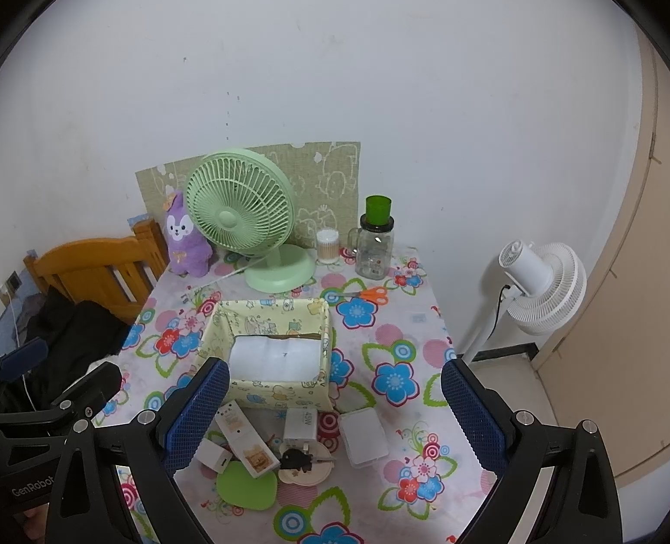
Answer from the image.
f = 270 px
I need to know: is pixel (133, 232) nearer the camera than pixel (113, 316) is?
Yes
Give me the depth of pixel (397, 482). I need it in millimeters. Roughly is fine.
Approximately 284 mm
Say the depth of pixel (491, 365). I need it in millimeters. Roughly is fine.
Approximately 1206 mm
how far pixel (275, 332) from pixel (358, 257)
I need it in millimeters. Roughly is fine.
Approximately 262 mm
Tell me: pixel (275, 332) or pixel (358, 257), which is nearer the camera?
Pixel (275, 332)
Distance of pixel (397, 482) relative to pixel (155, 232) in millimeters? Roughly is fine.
Approximately 816 mm
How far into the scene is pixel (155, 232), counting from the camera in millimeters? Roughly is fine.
Approximately 636 mm
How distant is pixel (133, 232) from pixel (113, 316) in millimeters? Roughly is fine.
Approximately 452 mm
